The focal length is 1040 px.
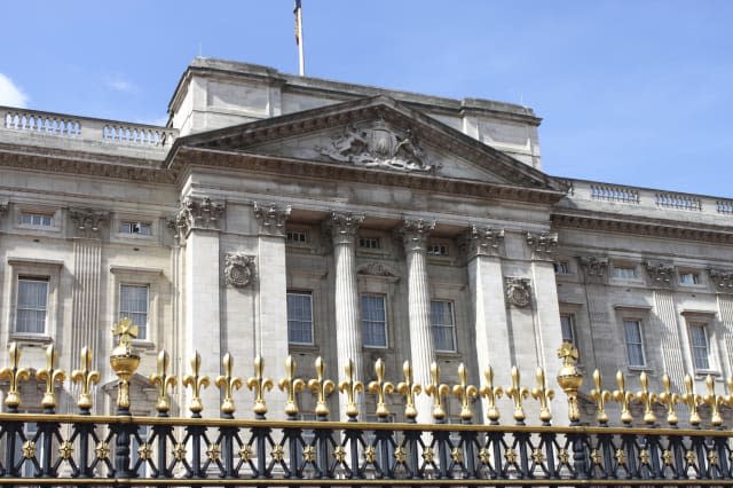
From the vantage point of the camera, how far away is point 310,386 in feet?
37.5

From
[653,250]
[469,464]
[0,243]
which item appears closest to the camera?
[469,464]

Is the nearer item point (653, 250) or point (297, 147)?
point (297, 147)

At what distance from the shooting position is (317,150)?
36.8 metres

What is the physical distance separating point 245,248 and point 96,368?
620 centimetres

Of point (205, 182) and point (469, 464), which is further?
point (205, 182)

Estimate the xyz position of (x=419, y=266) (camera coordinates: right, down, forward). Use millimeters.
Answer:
(1904, 798, 37219)

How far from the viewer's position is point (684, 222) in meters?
44.8

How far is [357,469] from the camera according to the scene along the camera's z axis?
11523mm

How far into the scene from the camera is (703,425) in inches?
1603

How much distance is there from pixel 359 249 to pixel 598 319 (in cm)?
1094

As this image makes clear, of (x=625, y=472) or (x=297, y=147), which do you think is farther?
(x=297, y=147)

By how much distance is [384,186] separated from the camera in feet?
123

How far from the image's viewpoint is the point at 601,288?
42.7 meters

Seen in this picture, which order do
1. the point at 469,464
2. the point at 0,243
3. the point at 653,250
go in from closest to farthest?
the point at 469,464 < the point at 0,243 < the point at 653,250

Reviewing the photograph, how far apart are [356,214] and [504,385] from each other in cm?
782

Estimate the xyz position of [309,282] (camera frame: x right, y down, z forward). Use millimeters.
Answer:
(-2011, 1361, 36938)

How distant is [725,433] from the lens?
13688 millimetres

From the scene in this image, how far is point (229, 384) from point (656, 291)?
116 ft

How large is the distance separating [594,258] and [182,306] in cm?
1756

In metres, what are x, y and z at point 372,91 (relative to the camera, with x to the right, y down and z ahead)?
(0.24, -5.81, 39.56)

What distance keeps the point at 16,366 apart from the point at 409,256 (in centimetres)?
2713

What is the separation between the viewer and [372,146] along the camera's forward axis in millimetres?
37875
